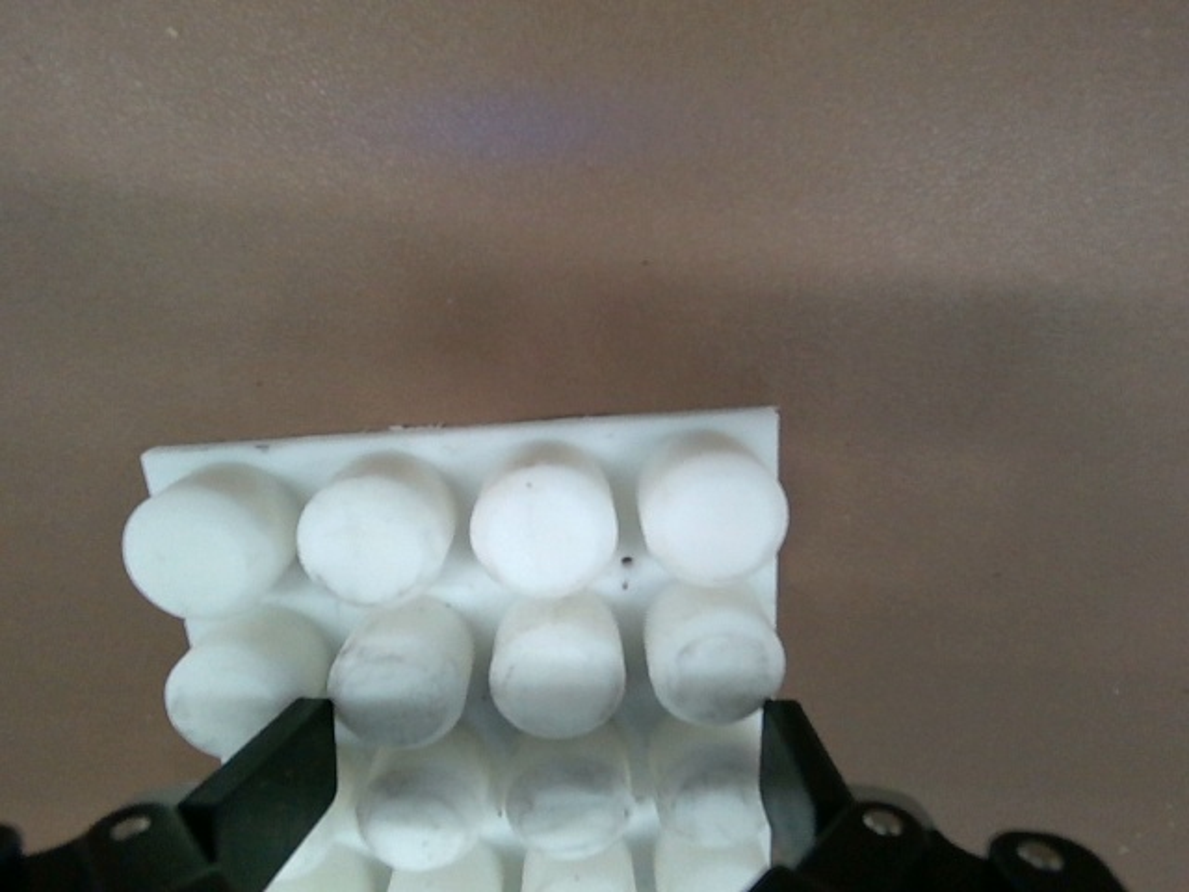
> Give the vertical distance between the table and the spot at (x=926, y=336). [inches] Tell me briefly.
It's 0.0 inches up.
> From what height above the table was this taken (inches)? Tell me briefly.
The camera is at 5.6 inches.
